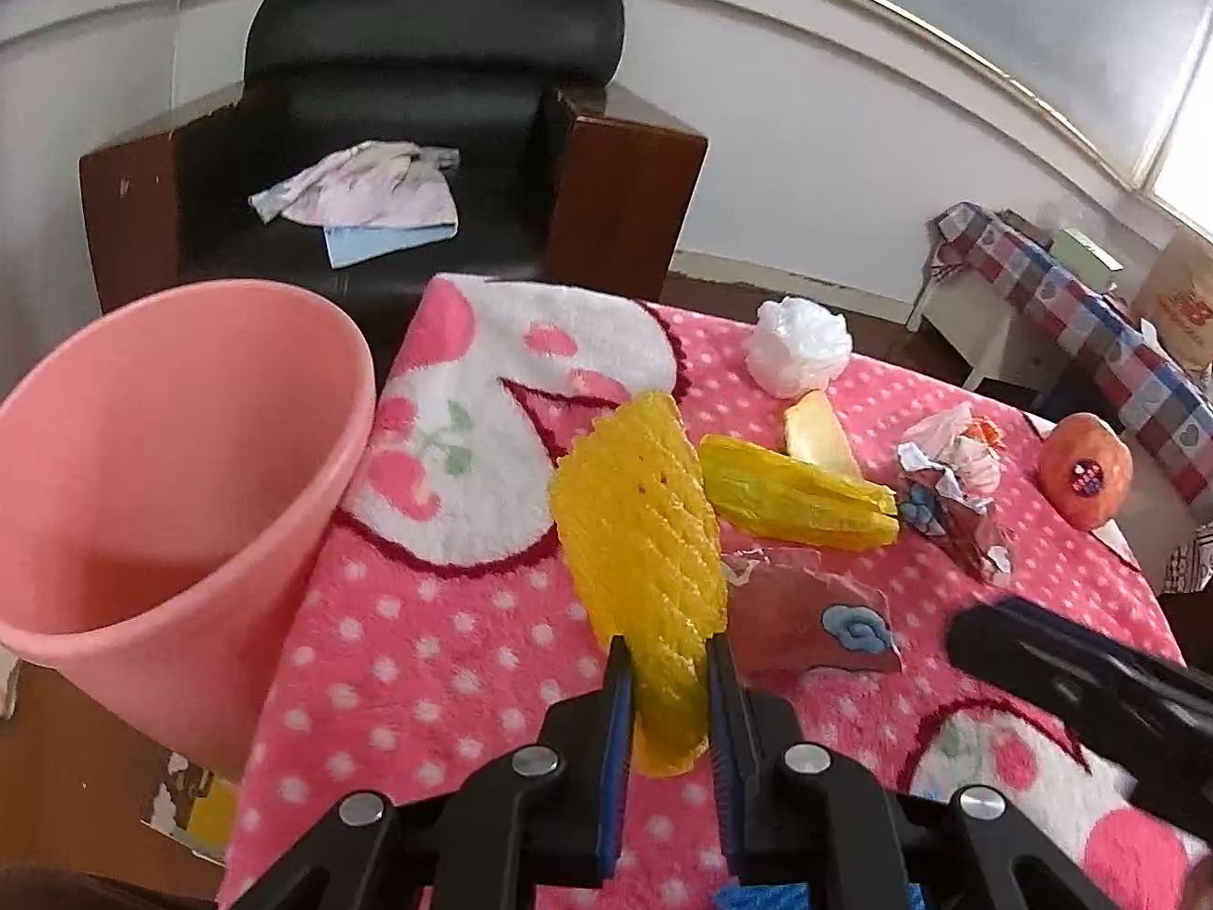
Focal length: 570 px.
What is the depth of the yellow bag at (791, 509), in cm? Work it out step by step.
True size ~ 3.5 cm
Endpoints: (782, 540), (807, 463)
Size in pixels = sqrt((807 - 782)**2 + (540 - 463)**2) = 81 px
Depth = focal length * true size / size in pixels = 570 * 3.5 / 81 = 24.6 cm
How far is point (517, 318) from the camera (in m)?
0.306
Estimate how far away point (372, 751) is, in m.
0.142
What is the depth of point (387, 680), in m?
0.159
